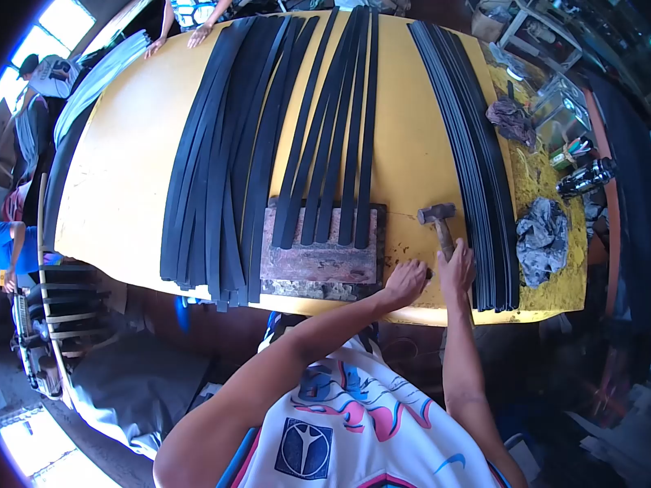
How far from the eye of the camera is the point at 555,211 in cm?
52.3

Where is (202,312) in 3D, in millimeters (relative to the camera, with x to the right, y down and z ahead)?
(-783, 418, 1407)

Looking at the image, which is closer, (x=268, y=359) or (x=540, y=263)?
(x=268, y=359)

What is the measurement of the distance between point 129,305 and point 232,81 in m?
1.667

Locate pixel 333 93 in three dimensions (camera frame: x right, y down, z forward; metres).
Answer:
(0.018, -0.465, 0.672)

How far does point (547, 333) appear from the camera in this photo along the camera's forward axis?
1.105 meters

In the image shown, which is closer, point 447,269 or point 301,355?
point 301,355

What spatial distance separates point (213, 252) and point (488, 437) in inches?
27.38

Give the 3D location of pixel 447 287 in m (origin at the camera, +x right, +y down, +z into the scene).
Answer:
(0.263, 0.092, 0.488)

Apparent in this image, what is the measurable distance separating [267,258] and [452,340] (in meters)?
0.455

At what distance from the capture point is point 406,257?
1.973ft

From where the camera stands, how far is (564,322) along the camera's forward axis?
3.362 ft

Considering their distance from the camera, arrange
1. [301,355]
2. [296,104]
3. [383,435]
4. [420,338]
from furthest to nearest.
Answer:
[420,338]
[296,104]
[301,355]
[383,435]

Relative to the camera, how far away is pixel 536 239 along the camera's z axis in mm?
525

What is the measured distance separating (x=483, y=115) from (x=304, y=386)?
2.915ft

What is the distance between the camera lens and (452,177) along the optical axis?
2.033 feet

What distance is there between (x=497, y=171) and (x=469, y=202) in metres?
0.154

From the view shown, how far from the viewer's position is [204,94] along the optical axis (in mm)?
682

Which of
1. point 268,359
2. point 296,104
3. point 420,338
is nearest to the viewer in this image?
point 268,359

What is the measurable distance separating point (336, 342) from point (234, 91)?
77.8 cm

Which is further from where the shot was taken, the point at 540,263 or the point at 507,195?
the point at 507,195

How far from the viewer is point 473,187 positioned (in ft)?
1.950

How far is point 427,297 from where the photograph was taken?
580 mm
